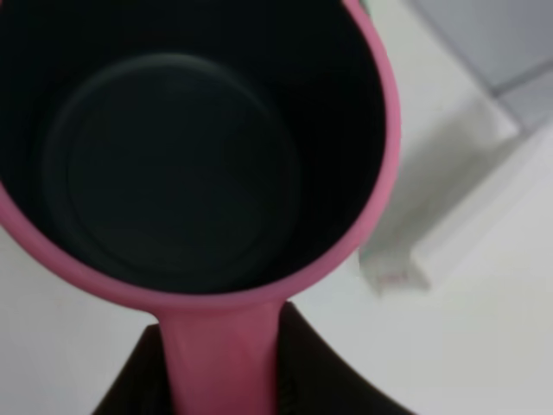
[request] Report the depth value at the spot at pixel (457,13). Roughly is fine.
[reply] The spot at pixel (457,13) sits about 41 centimetres away.
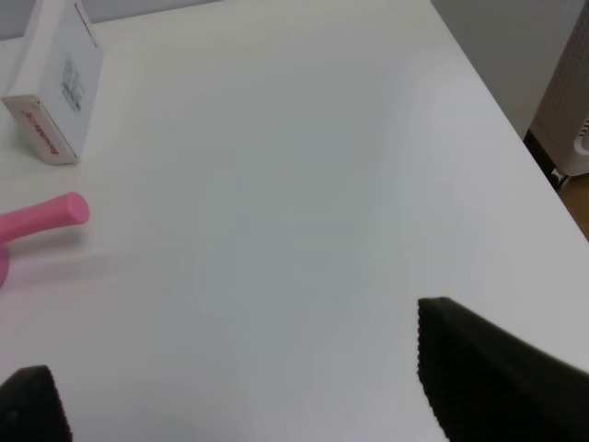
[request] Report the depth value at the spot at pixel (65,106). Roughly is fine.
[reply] The spot at pixel (65,106) sits about 45 centimetres away.
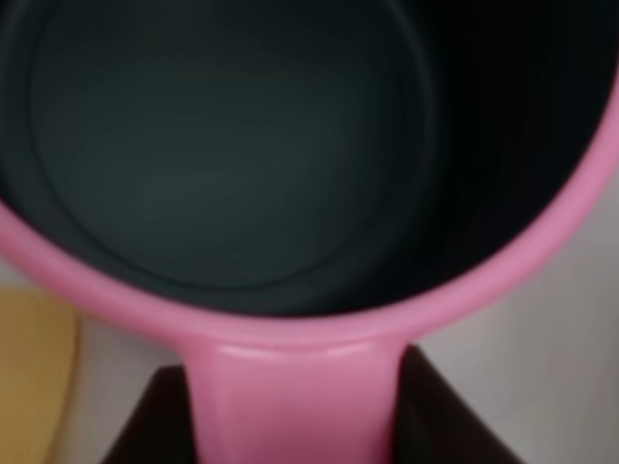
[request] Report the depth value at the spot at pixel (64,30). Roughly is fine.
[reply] The spot at pixel (64,30) sits about 13 centimetres away.
